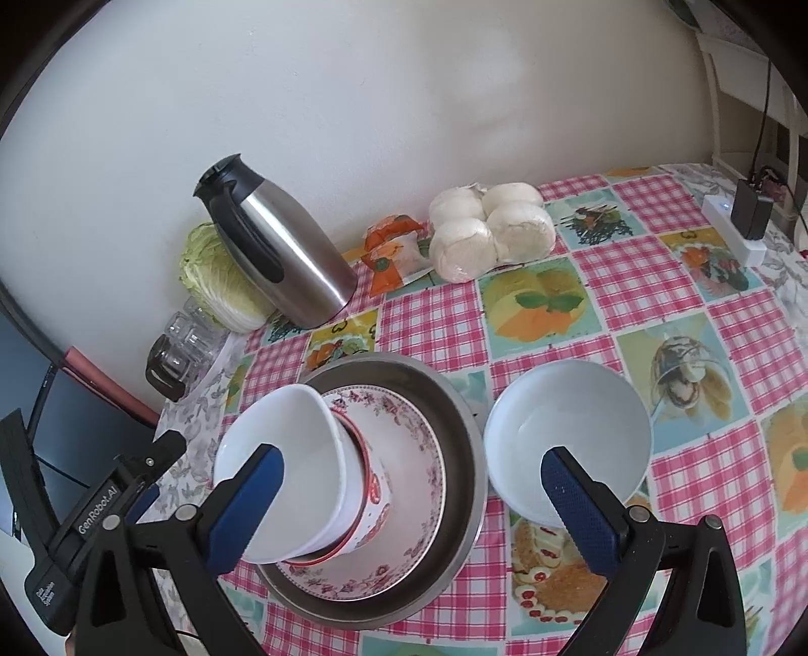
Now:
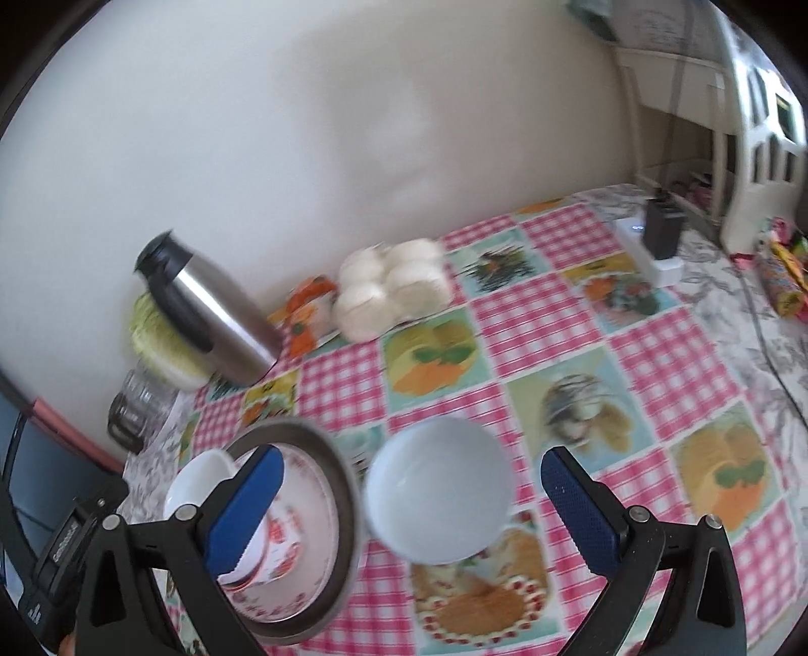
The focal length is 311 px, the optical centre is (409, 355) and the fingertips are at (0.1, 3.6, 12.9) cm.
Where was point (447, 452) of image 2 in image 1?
[576, 398]
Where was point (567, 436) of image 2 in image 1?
[678, 397]
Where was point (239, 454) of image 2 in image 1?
[322, 391]
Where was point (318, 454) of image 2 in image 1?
[417, 398]
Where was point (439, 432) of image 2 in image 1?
[566, 377]
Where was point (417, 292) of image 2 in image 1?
[523, 233]
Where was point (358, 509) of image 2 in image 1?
[476, 460]
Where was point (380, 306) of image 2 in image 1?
[484, 243]
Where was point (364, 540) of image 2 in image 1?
[485, 497]
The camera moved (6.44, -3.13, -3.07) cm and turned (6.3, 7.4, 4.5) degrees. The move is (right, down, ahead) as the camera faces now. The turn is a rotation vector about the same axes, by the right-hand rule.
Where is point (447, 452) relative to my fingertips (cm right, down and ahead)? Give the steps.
In image 1: (576, 398)
Lens distortion: too large to triangulate
Depth ≈ 24.5 cm
Right of the camera ≈ 3.1 cm
Down from the camera ≈ 8.0 cm
Offset = (right, down, depth) - fingertips = (3.1, 8.0, 24.5) - (0.1, 3.6, 12.9) = (3.0, 4.4, 11.6) cm
Between the fingers? no
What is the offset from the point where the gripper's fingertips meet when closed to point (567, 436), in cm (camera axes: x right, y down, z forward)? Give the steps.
In image 1: (678, 397)
Lens distortion: too large to triangulate
Depth ≈ 24.2 cm
Right of the camera ≈ 13.9 cm
Down from the camera ≈ 7.2 cm
Offset = (right, down, depth) - fingertips = (13.9, 7.2, 24.2) - (0.1, 3.6, 12.9) = (13.8, 3.6, 11.3) cm
Between the fingers? no
